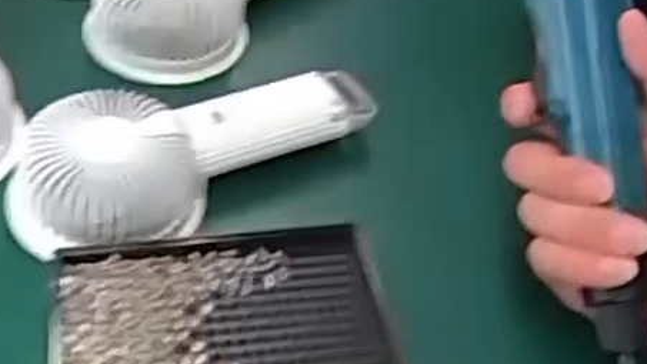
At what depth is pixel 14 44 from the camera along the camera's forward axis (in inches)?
22.13

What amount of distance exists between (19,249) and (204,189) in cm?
9.2

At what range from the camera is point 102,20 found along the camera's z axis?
20.77 inches

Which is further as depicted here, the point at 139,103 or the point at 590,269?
the point at 139,103

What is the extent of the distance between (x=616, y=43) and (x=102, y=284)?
24.3cm

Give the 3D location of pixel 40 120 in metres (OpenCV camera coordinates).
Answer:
(-0.133, -0.029, 0.447)

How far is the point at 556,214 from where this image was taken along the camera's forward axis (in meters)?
0.412

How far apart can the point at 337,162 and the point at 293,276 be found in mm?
94

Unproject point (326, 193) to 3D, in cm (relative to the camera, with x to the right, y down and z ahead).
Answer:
(0.1, 0.6, 49.0)

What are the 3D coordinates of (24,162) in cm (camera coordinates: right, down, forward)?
(-13.9, -0.9, 44.2)

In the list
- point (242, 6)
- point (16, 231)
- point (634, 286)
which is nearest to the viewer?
point (634, 286)

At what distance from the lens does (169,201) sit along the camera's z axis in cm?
44.2

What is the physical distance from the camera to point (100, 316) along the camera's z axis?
393 mm

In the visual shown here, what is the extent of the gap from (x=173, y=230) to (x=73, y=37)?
168 millimetres

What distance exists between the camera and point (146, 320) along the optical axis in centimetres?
39.8

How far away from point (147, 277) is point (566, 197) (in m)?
0.178

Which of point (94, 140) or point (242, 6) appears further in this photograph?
point (242, 6)

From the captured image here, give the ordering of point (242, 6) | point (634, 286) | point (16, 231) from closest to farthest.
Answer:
point (634, 286) → point (16, 231) → point (242, 6)

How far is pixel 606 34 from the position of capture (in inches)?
16.92

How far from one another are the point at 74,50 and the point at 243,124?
146mm

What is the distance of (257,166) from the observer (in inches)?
18.78

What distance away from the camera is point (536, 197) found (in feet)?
1.380
